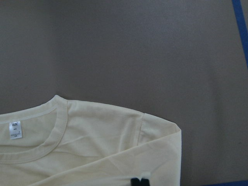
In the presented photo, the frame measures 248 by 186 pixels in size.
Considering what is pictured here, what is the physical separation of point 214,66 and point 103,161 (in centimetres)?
20.2

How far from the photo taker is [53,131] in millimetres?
270

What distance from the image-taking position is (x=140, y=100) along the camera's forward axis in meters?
0.252

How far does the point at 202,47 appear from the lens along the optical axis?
24.1 cm

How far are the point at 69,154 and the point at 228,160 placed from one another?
22.0cm

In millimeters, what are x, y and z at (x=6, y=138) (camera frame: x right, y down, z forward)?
(-188, 74, 284)

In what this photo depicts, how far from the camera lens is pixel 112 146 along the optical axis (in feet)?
0.828

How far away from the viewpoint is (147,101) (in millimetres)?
250

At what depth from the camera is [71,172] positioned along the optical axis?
26.5cm

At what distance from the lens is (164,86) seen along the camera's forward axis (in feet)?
0.813

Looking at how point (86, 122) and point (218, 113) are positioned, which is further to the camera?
point (86, 122)

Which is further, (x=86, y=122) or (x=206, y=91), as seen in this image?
(x=86, y=122)

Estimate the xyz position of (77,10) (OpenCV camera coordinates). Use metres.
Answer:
(-0.072, -0.124, 0.272)

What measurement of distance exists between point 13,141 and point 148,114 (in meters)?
0.216

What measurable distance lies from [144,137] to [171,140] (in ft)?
0.118

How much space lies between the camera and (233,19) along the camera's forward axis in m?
0.236
